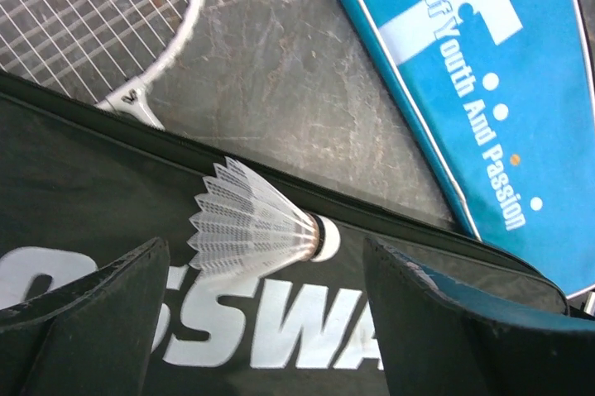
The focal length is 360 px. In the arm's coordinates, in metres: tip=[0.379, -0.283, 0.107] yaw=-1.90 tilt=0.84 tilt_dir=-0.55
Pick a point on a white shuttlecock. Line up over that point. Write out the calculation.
White shuttlecock: pixel (256, 236)
Where the gripper would land: (252, 235)
Offset right in the image ≈ 0.003 m
Offset up in the image ≈ -0.001 m
Image right, in the arm's axes = (cos(yaw), sin(yaw)) = (cos(-1.90), sin(-1.90)) = (-0.323, -0.946)
Image up, in the arm's axes = (-sin(yaw), cos(yaw)) = (0.946, -0.323)
Move = offset right × image right + offset up × image up = 0.003 × (-0.323, -0.946) + (-0.001) × (0.946, -0.323) = (-0.002, -0.003) m
Goal = tip + move = (0.379, -0.283) + (-0.002, -0.003) = (0.377, -0.286) m
Distance to move = √((-0.002)² + (-0.003)²) = 0.004 m
Lined up already (within 0.02 m)? 0.004 < 0.02, so yes
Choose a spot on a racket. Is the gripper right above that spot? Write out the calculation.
Racket: pixel (93, 49)
Where the gripper would land: (252, 235)
Offset right in the image ≈ -0.078 m
Offset up in the image ≈ 0.098 m
Image right, in the arm's axes = (cos(yaw), sin(yaw)) = (cos(-1.90), sin(-1.90)) = (-0.323, -0.946)
Image up, in the arm's axes = (-sin(yaw), cos(yaw)) = (0.946, -0.323)
Move = offset right × image right + offset up × image up = -0.078 × (-0.323, -0.946) + 0.098 × (0.946, -0.323) = (0.118, 0.042) m
Goal = tip + move = (0.379, -0.283) + (0.118, 0.042) = (0.497, -0.241) m
Distance to move = √(0.118² + 0.042²) = 0.125 m
Lined up (within 0.02 m)? 0.125 ≥ 0.02, so no
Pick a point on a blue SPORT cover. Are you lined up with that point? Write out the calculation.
Blue SPORT cover: pixel (481, 61)
Where the gripper would land: (252, 235)
Offset right in the image ≈ 0.179 m
Offset up in the image ≈ 0.110 m
Image right, in the arm's axes = (cos(yaw), sin(yaw)) = (cos(-1.90), sin(-1.90)) = (-0.323, -0.946)
Image up, in the arm's axes = (-sin(yaw), cos(yaw)) = (0.946, -0.323)
Move = offset right × image right + offset up × image up = 0.179 × (-0.323, -0.946) + 0.110 × (0.946, -0.323) = (0.046, -0.205) m
Goal = tip + move = (0.379, -0.283) + (0.046, -0.205) = (0.425, -0.488) m
Distance to move = √(0.046² + (-0.205)²) = 0.210 m
Lined up (within 0.02 m)? 0.210 ≥ 0.02, so no
